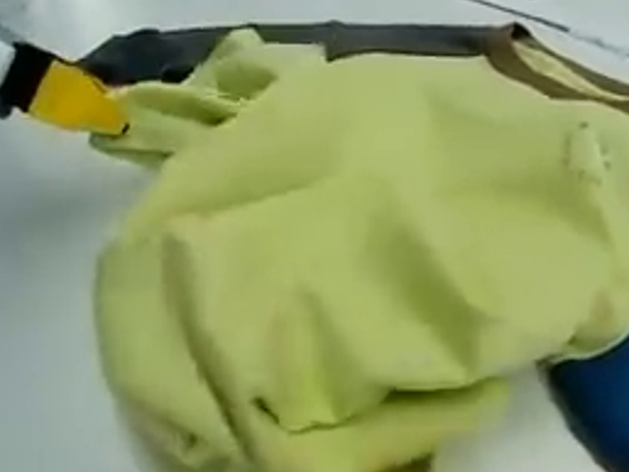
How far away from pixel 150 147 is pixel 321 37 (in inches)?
7.02

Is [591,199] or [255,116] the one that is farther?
[255,116]

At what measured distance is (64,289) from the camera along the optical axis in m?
0.221

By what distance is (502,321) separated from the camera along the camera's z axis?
0.130m

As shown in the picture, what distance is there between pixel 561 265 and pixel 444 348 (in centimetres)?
4.7

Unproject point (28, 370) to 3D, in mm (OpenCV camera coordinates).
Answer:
(-125, 54, 192)

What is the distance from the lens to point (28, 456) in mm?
162

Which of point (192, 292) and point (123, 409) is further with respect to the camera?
point (123, 409)

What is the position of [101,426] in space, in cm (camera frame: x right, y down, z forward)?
(-7.9, 6.6, 16.5)

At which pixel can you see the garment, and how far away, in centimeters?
[373,262], 15.3 centimeters

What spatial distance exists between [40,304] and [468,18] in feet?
1.143

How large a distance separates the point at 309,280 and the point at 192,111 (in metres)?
0.130

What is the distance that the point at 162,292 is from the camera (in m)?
0.147

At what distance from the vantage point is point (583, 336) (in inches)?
5.52

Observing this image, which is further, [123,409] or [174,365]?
[123,409]

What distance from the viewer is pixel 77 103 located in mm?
209

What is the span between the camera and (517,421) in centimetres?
14.0

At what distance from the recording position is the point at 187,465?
14.6 cm
